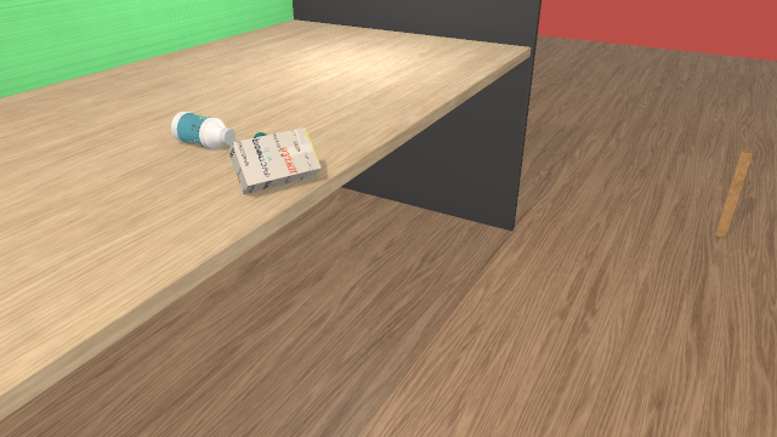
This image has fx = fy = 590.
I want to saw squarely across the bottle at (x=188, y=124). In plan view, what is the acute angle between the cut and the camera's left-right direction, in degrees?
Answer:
62°
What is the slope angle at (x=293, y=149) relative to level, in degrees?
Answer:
47°
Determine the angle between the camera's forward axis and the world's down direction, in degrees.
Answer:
61°
